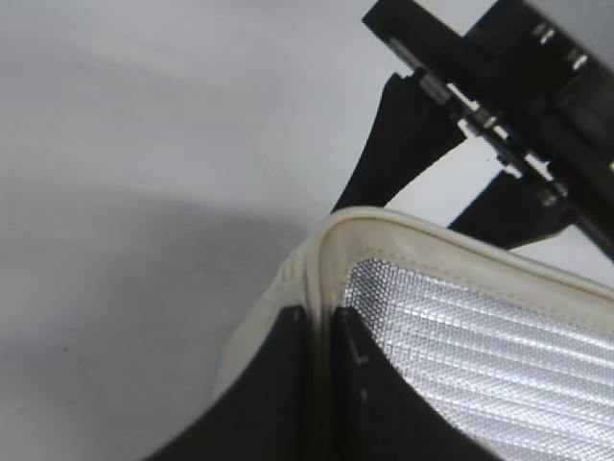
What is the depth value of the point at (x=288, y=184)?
About 28.2cm

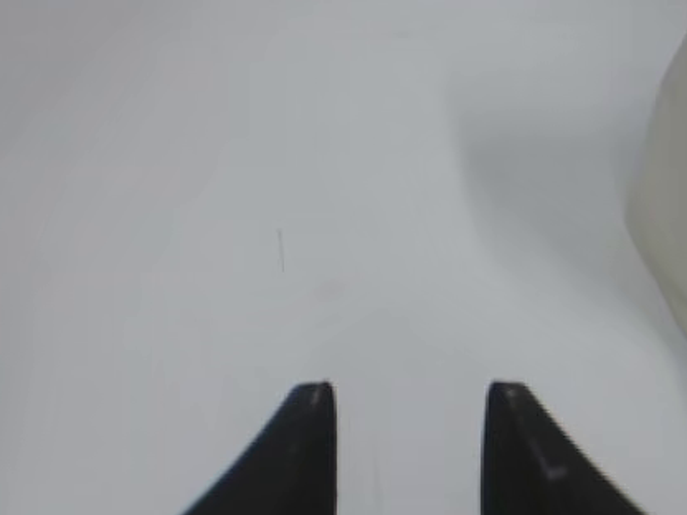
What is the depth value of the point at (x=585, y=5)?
About 64.1cm

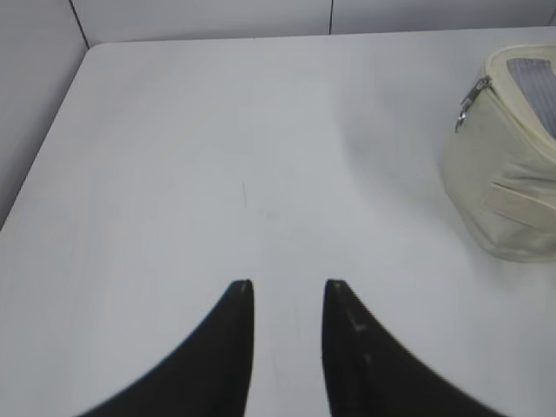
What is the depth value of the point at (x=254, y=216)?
About 43.9cm

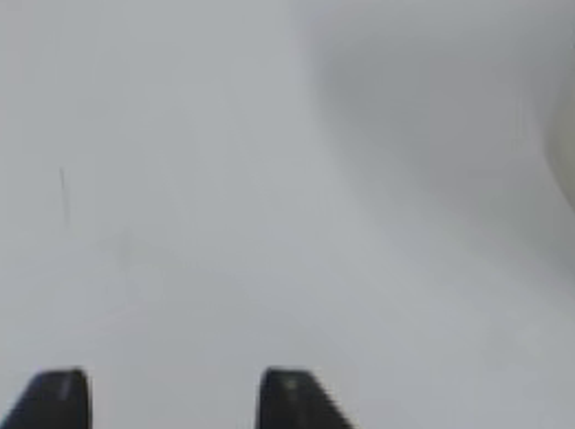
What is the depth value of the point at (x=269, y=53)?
About 53.5cm

